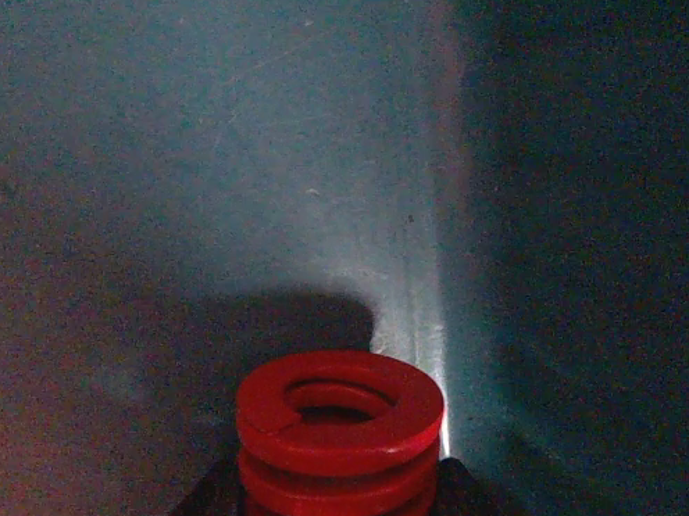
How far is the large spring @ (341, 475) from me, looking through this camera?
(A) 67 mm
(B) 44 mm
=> A
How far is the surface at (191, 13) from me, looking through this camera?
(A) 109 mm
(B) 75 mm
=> B
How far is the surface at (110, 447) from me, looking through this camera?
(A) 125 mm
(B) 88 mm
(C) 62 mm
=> B
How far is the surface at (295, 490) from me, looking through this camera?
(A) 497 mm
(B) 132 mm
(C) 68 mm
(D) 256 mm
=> C
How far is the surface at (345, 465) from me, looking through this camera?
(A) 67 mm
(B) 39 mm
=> A
